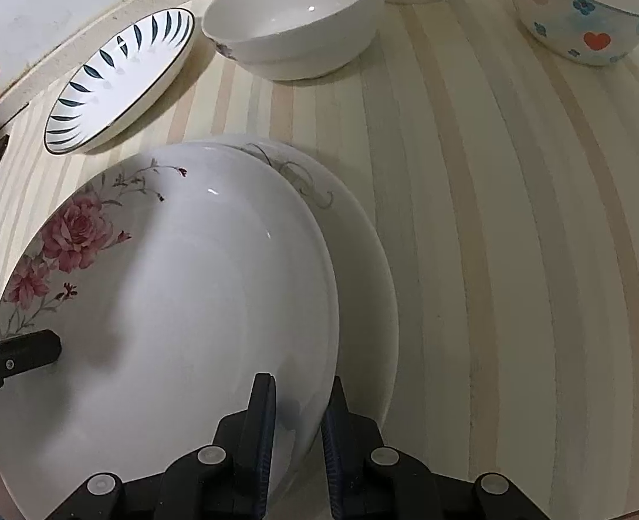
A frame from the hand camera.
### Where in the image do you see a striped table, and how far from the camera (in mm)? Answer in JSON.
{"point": [562, 247], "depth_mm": 157}

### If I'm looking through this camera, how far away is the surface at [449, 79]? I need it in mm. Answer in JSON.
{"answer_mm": 206}

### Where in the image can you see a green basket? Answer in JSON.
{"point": null}

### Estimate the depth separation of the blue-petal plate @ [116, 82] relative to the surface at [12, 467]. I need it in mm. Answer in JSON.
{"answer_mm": 201}

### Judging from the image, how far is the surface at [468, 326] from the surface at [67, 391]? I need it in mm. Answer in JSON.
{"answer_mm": 212}

